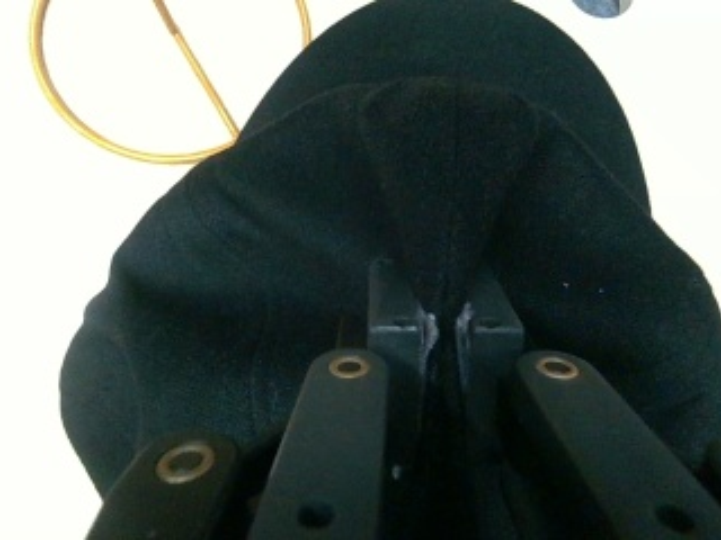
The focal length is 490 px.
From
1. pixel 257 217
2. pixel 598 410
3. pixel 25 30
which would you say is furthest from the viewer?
pixel 25 30

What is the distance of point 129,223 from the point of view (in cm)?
28.2

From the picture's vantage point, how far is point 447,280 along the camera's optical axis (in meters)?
0.093

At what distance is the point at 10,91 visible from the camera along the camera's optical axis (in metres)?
0.287

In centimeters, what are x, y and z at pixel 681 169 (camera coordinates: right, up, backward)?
(21.1, 6.6, -31.4)

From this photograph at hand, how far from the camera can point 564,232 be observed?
12.4 cm

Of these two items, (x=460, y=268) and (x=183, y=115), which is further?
(x=183, y=115)

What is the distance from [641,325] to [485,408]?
0.062m

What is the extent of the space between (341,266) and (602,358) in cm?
7.0

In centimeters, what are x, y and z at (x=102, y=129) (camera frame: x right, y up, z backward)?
(-15.0, 8.2, -28.8)

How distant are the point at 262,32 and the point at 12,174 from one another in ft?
0.546

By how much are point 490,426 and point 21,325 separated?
0.280 metres

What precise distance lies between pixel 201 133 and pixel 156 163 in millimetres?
31

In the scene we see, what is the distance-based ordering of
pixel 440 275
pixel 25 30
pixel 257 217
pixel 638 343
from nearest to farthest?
pixel 440 275, pixel 638 343, pixel 257 217, pixel 25 30

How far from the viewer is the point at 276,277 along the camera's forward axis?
0.471ft

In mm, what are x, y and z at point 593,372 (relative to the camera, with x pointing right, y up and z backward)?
(35, -15, -71)

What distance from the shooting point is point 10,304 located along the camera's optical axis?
27.1 cm

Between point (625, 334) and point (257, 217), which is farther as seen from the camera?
point (257, 217)

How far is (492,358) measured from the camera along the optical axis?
0.078 metres

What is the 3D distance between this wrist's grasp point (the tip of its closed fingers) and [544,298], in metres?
0.037

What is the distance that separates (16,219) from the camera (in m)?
0.278

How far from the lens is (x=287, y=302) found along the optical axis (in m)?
0.140

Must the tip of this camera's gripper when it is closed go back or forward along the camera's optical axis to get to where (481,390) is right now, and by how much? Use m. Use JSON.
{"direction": "back", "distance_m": 0.033}

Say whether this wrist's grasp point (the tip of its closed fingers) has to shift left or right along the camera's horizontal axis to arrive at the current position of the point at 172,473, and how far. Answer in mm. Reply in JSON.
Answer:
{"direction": "left", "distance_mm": 35}

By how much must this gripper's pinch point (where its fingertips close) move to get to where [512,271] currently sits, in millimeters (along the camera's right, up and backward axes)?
(27, 6, -14)
